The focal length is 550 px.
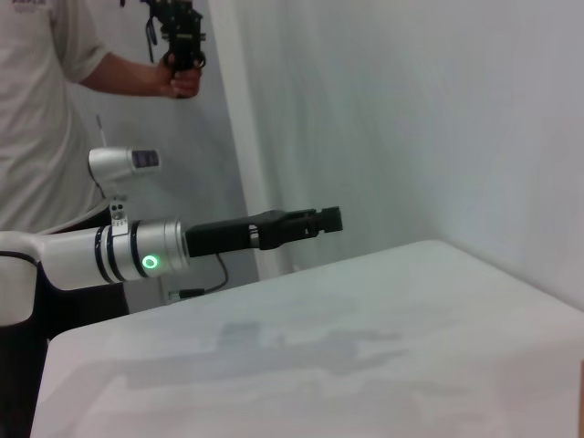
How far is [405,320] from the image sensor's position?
0.666 m

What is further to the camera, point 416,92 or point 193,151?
point 193,151

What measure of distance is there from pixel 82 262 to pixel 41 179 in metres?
0.630

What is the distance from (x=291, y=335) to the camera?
664mm

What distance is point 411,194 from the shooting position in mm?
943

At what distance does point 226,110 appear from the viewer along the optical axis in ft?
5.873

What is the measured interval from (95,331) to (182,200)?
114.3 cm

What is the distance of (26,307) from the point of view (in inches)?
20.63

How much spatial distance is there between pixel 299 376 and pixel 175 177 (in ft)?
4.417

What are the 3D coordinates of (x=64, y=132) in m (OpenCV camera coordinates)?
(-0.464, -0.174, 1.107)

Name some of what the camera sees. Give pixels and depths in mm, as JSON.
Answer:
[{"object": "person", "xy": [55, 101], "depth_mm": 1091}]

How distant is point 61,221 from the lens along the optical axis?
1104mm

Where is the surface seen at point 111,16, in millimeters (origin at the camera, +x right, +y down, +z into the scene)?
(-552, -602, 1652)

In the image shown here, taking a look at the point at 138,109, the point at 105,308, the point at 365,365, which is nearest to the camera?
the point at 365,365

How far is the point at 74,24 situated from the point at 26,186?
1.155ft

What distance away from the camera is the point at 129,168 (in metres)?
0.497

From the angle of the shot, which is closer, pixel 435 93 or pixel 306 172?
pixel 435 93

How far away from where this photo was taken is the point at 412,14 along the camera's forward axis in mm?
829
